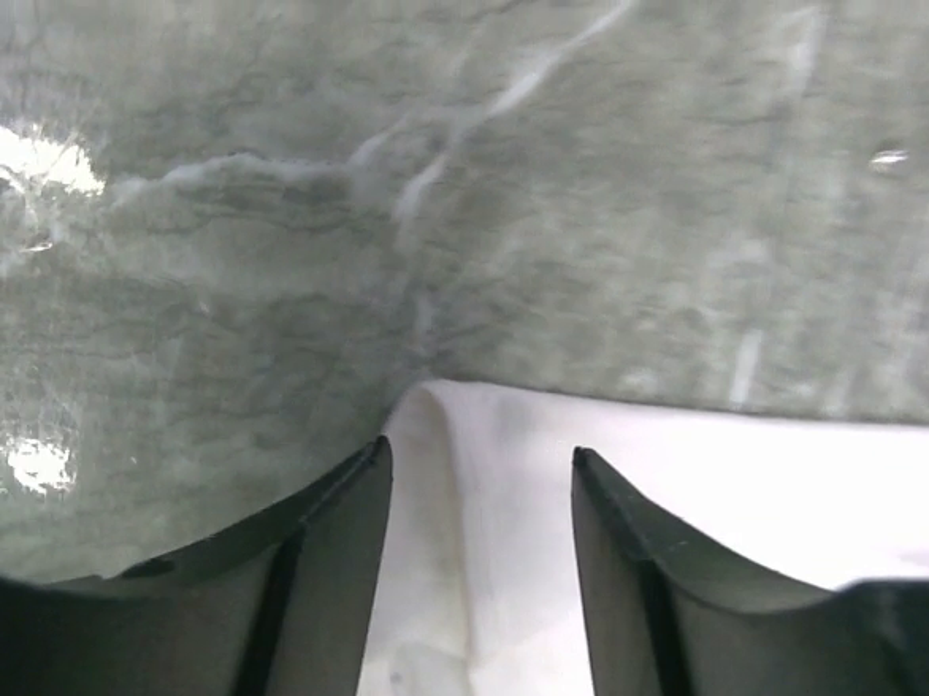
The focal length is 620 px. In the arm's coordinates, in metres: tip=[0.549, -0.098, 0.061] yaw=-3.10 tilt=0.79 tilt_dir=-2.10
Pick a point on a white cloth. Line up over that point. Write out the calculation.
White cloth: at (477, 674)
Where the gripper would land: (424, 417)
Gap right in the picture ≈ 0.018 m
Gap up in the picture ≈ -0.098 m
Picture right, in the arm's axes = (cos(yaw), sin(yaw)) = (cos(-3.10), sin(-3.10)) = (-0.999, -0.042)
Picture up, in the arm's axes = (-sin(yaw), cos(yaw)) = (0.042, -0.999)
Move = gap right × picture right + gap up × picture up = 0.018 × (-0.999, -0.042) + (-0.098) × (0.042, -0.999) = (-0.022, 0.097) m
Goal = tip + move = (0.549, -0.098) + (-0.022, 0.097) = (0.527, -0.001) m
Distance to move = √((-0.022)² + 0.097²) = 0.099 m
Lined up already (within 0.02 m)? 0.099 ≥ 0.02, so no
